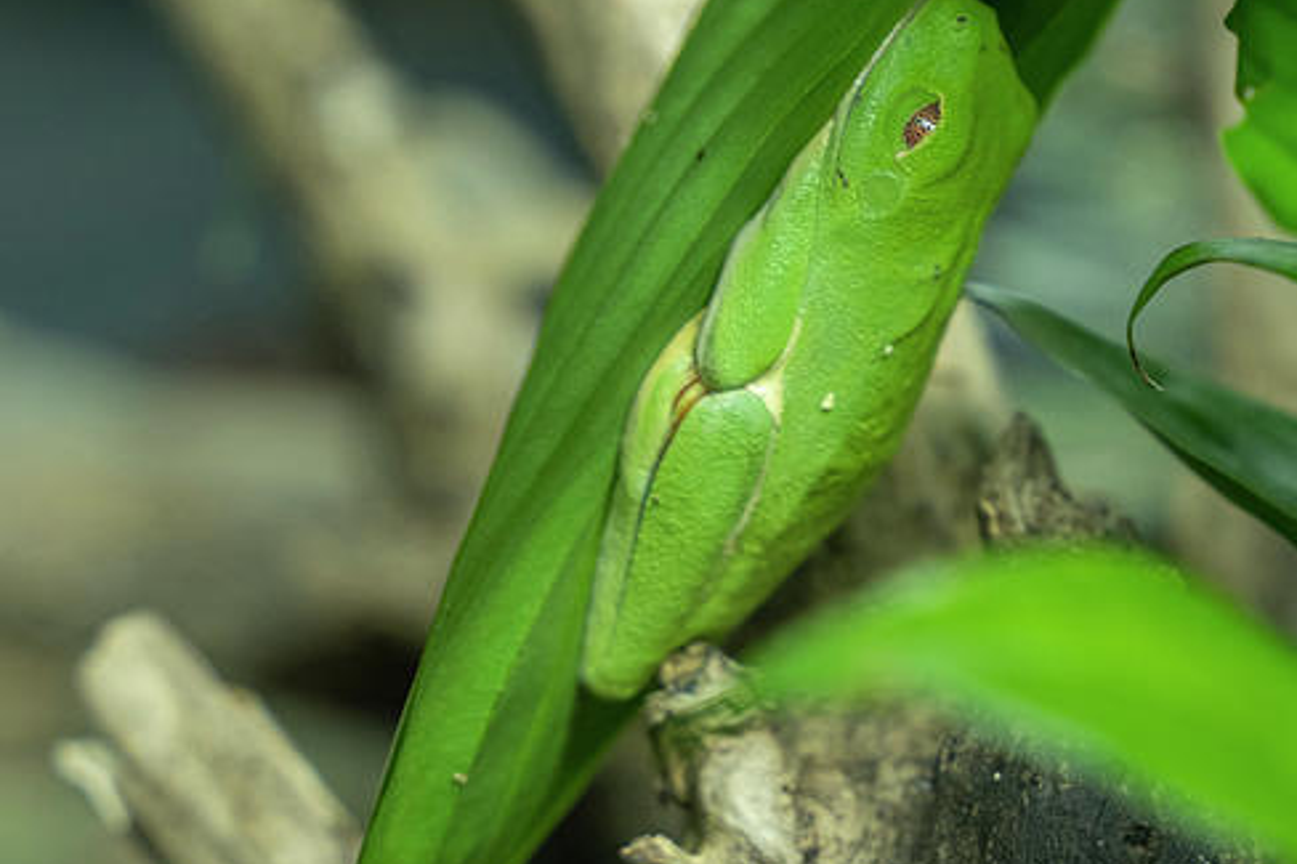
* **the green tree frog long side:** 58 mm.
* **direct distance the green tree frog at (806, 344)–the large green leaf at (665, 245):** 27 mm.
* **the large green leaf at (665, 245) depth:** 178 mm.
